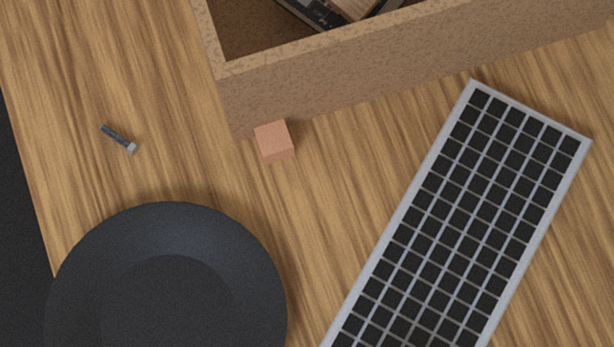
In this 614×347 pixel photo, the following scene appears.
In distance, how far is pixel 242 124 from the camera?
0.914 m

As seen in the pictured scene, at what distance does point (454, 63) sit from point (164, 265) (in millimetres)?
332

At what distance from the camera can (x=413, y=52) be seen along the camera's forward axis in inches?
34.56

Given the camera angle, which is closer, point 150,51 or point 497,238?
point 497,238

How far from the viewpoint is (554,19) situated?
0.915 m

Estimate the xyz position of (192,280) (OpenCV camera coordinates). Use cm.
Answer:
(-10.6, 9.9, 91.9)

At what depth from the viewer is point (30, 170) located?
954 mm

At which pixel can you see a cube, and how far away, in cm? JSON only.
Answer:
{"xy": [274, 141], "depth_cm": 92.6}

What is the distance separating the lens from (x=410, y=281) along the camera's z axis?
902 mm

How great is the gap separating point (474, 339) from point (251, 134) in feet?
0.924

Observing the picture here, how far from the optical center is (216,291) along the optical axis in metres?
0.915

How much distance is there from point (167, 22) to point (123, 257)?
0.241 metres

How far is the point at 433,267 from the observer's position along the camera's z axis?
35.61 inches

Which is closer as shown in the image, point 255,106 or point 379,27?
point 379,27

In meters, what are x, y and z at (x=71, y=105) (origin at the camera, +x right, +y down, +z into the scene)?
(-0.230, -0.066, 0.970)

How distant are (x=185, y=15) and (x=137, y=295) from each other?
0.283 m

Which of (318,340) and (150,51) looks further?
(150,51)

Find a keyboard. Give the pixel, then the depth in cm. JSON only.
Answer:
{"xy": [463, 228], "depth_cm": 91.4}

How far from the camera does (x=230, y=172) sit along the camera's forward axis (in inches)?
37.39
